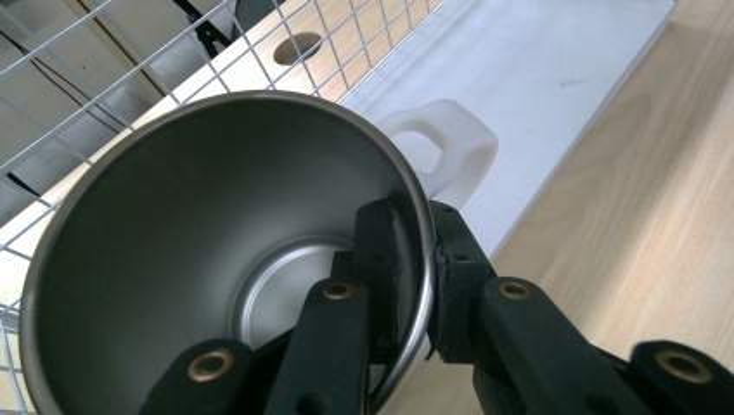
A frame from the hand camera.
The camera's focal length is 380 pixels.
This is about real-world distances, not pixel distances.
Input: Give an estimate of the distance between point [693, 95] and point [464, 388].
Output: Approximately 21.3 centimeters
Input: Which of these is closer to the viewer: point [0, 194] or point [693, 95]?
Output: Point [693, 95]
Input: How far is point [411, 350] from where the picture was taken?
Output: Approximately 7.8 centimeters
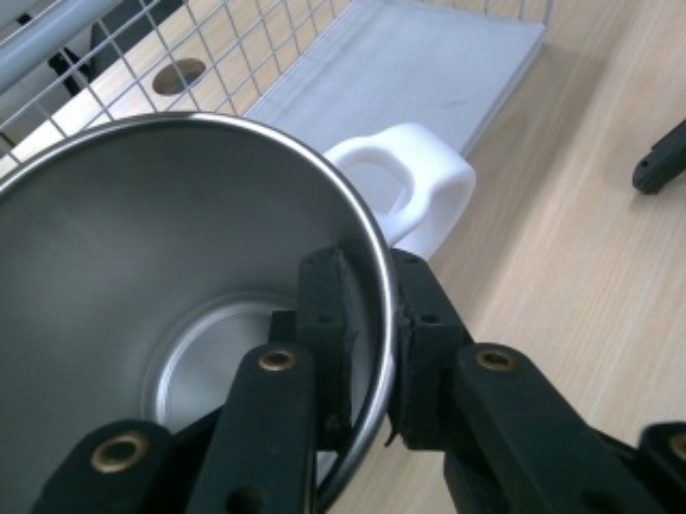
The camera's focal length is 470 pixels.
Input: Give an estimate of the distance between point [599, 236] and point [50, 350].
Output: Approximately 25.3 centimeters
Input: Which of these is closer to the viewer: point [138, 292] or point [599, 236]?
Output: Point [138, 292]
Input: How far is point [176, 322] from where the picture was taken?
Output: Approximately 17.1 centimeters
